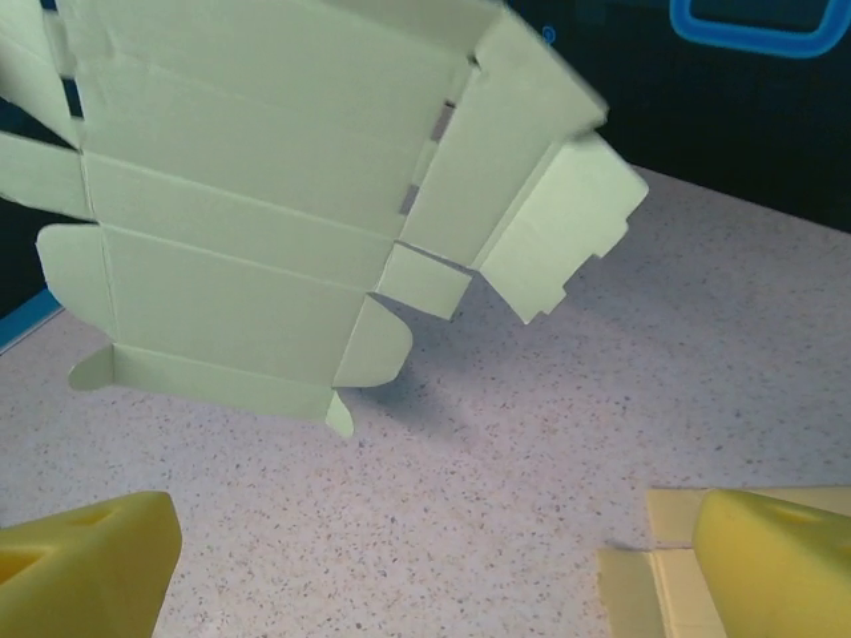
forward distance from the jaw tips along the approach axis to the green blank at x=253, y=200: 18.0 cm
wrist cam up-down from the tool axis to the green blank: 1.6 cm up
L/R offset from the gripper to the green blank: 8.5 cm to the left
